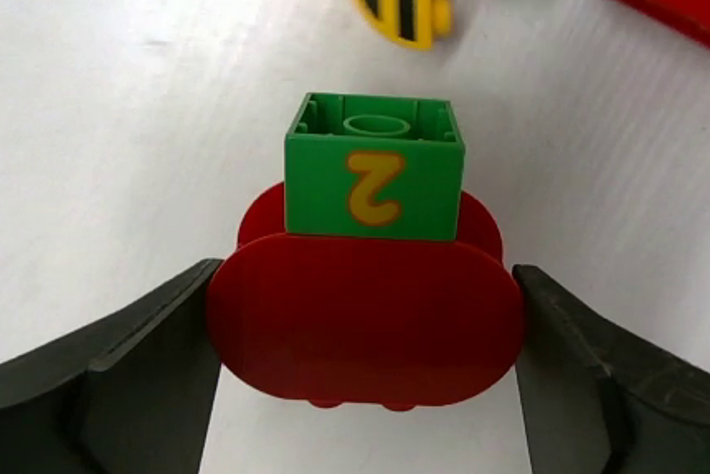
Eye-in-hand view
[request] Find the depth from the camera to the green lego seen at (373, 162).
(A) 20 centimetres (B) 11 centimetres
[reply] B
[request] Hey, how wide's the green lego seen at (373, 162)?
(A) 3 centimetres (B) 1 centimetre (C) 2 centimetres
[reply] A
